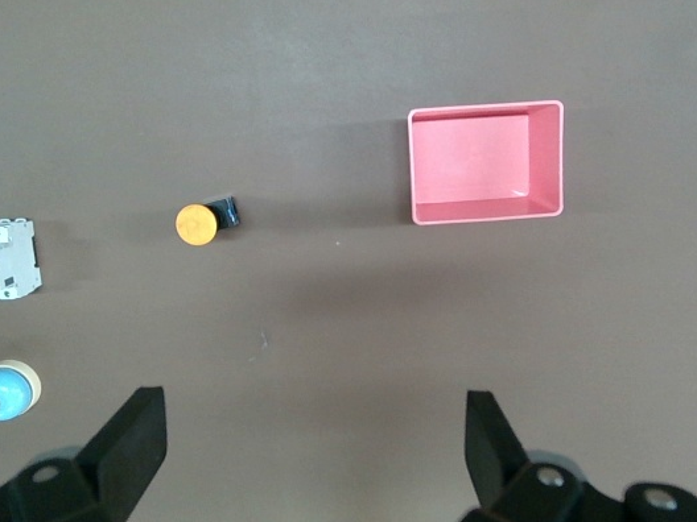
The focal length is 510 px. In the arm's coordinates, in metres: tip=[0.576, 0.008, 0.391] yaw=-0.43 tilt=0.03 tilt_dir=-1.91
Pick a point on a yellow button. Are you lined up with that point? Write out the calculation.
Yellow button: at (197, 226)
Where the gripper would land: (340, 220)
Offset right in the picture ~ -0.132 m
Offset up in the picture ~ 0.008 m
Picture right, in the arm's axes = (cos(yaw), sin(yaw)) = (cos(-0.43), sin(-0.43)) = (0.909, -0.417)
Picture up, in the arm's axes = (-sin(yaw), cos(yaw)) = (0.417, 0.909)
Move = offset right * picture right + offset up * picture up = -0.132 * (0.909, -0.417) + 0.008 * (0.417, 0.909) = (-0.117, 0.062) m
Goal = tip + move = (0.576, 0.008) + (-0.117, 0.062) = (0.459, 0.070) m
Distance to move = sqrt((-0.117)**2 + 0.062**2) = 0.132 m
Lined up (within 0.02 m)? 0.132 >= 0.02, so no
